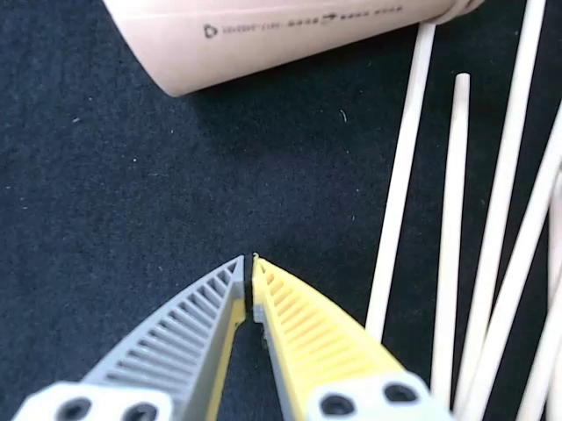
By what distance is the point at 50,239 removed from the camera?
5.28 inches

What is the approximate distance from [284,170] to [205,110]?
0.034 metres

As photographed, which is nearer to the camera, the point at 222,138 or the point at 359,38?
the point at 359,38

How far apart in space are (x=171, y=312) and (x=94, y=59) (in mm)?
96

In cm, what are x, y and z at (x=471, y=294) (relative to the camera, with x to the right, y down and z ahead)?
(6.7, 3.0, 13.4)

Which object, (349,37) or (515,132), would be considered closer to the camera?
(349,37)

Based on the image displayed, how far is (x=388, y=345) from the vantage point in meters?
0.132

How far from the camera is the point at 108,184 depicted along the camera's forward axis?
0.136 meters

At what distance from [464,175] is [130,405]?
0.121 metres

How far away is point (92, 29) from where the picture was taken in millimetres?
140

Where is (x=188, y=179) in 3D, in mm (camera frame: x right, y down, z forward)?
(-28, -9, 136)

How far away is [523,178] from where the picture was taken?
0.137 meters

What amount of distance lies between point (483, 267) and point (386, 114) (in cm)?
6.0

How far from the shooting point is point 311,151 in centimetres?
13.7

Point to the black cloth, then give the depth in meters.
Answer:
[104, 176], 0.136 meters

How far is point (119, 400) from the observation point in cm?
6.5

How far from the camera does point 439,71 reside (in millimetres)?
139

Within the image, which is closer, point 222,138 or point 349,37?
point 349,37
